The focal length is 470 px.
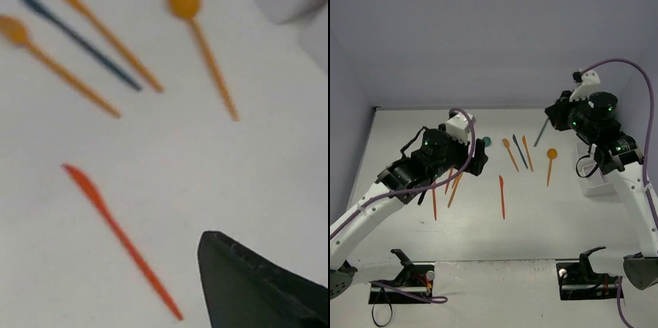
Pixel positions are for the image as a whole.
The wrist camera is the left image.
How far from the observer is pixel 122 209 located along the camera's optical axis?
459 mm

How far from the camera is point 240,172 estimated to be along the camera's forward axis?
0.506 metres

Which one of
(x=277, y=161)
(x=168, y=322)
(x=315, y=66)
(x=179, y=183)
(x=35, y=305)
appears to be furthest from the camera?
(x=315, y=66)

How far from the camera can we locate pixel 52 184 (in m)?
0.449

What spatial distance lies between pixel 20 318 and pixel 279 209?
281mm

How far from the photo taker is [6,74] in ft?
1.556

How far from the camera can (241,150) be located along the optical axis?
0.514 metres

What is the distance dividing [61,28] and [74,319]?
0.308m

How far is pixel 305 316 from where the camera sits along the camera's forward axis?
0.083 m

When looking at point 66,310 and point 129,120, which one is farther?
point 129,120

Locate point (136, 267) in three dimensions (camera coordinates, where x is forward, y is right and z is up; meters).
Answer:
(0.444, -0.027, -0.099)

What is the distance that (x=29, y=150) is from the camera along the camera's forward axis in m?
0.454

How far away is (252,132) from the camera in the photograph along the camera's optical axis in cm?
52.5

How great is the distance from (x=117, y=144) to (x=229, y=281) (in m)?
0.367

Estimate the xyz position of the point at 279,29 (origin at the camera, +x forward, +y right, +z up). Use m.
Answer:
(0.581, 0.133, 0.157)

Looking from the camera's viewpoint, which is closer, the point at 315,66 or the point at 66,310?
the point at 66,310

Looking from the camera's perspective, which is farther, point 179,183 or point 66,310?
point 179,183

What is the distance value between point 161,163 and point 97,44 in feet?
0.492

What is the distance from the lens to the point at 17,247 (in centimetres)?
42.0

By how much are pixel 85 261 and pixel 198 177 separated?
14.7 cm

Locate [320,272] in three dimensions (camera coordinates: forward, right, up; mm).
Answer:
(491, 155, -110)

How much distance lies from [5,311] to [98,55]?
0.926 feet

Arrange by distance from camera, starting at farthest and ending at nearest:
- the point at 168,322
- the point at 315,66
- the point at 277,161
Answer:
the point at 315,66
the point at 277,161
the point at 168,322
